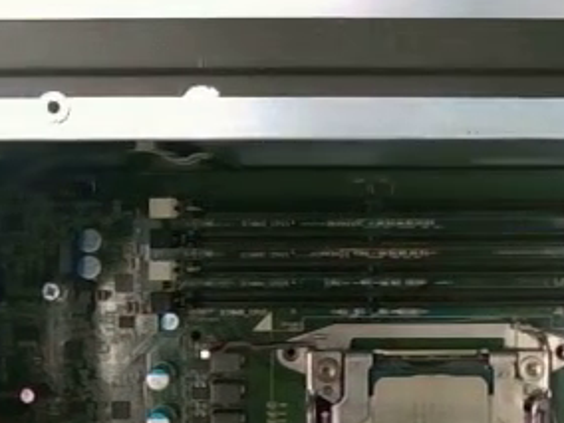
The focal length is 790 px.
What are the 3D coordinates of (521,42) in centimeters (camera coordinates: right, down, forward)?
(3.7, -2.6, 12.2)

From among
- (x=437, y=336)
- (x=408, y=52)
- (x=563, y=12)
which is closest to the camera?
(x=408, y=52)

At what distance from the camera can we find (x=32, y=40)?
4.92 inches

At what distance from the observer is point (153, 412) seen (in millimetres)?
268

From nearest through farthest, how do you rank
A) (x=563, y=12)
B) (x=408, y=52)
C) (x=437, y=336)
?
(x=408, y=52)
(x=437, y=336)
(x=563, y=12)

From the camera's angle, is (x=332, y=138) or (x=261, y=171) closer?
(x=332, y=138)

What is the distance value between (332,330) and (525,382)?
2.70 inches

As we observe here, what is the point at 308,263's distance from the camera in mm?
274

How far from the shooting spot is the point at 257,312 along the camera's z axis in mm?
275

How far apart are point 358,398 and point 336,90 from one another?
16.4 cm

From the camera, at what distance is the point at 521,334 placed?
10.62 inches

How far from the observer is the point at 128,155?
0.826 feet

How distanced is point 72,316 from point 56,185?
0.046m

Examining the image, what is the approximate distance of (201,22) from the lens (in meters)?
0.124

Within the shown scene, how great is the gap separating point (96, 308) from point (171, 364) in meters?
0.033

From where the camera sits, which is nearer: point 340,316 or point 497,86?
point 497,86

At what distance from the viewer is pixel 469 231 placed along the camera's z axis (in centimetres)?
27.2

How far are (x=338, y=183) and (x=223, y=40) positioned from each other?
155 millimetres

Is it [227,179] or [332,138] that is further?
[227,179]

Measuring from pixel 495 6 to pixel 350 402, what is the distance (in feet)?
0.528

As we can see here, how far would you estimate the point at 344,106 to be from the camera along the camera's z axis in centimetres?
12.4

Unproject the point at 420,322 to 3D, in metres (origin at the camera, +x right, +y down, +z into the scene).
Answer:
(0.048, 0.039, 0.272)

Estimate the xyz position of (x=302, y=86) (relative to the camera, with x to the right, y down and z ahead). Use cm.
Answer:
(0.3, -1.9, 12.5)
